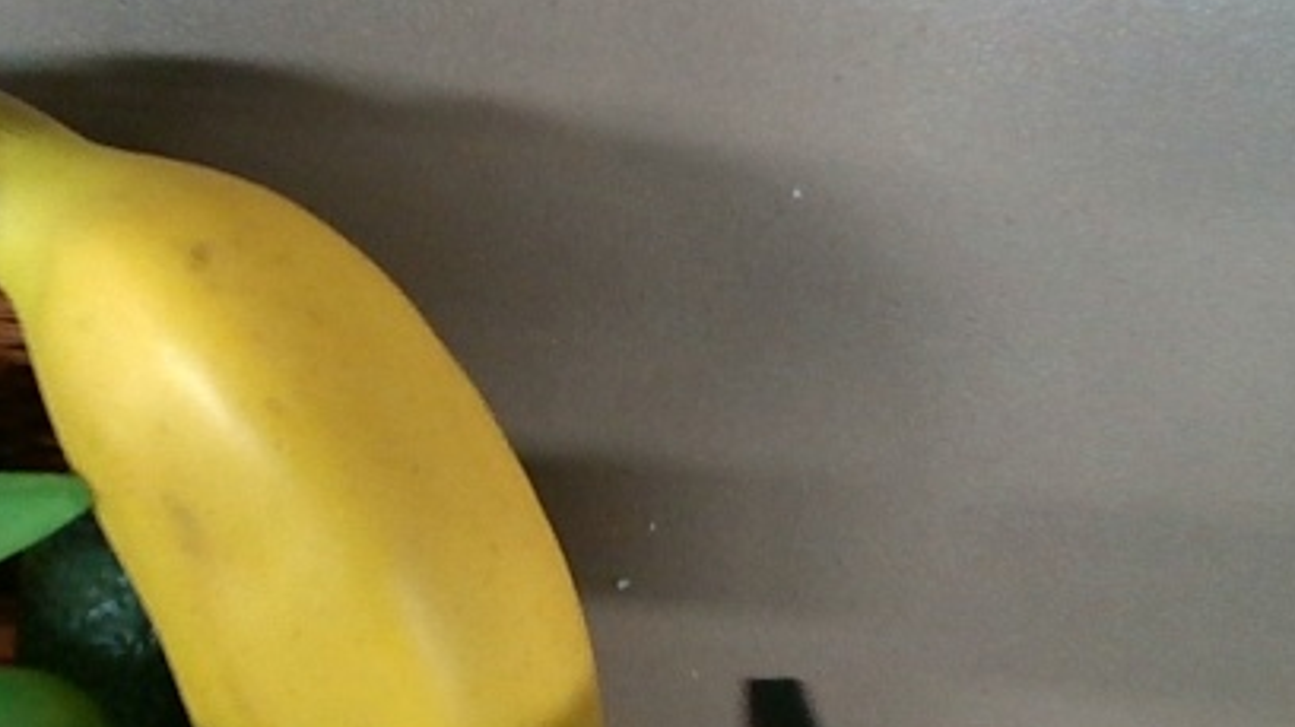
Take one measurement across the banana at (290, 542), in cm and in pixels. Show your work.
Actual size ≈ 3.9 cm
Edge pixels: (144, 605), (509, 449)
Size in pixels = √((509 − 144)² + (605 − 449)²) = 397 px
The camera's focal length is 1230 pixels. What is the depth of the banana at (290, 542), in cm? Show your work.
Distance from the camera = focal length × actual size / size in pixels = 1230 × 3.9 / 397 = 12.1 cm
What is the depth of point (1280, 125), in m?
0.19
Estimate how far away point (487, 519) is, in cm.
12.2
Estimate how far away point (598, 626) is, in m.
0.23
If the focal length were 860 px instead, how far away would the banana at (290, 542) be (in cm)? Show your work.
Distance from the camera = focal length × actual size / size in pixels = 860 × 3.9 / 397 = 8.4 cm
